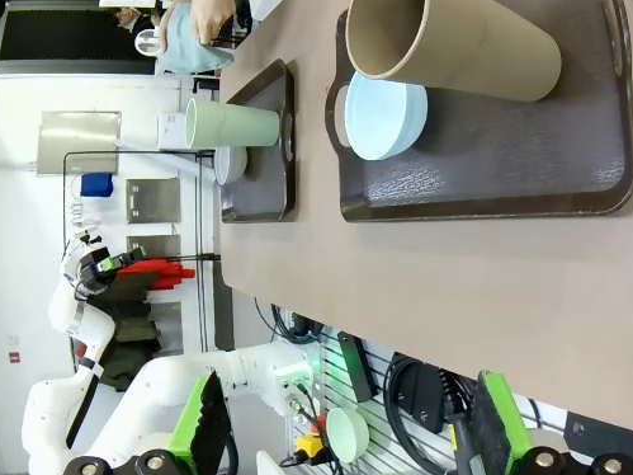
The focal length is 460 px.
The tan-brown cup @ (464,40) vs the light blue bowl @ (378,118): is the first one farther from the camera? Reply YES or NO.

NO

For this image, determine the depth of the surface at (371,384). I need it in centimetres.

Roughly 84.4 cm from the viewpoint.

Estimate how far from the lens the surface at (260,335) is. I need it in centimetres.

Its depth is about 345.9 cm.

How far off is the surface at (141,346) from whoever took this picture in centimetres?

It's about 388.3 cm away.

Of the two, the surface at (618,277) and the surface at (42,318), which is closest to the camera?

It's the surface at (618,277).

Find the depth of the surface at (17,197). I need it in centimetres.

Approximately 355.2 cm.

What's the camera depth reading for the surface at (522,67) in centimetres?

About 29.6 cm from the camera.

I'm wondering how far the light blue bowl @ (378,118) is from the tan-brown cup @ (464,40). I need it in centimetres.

The distance is about 20.8 cm.

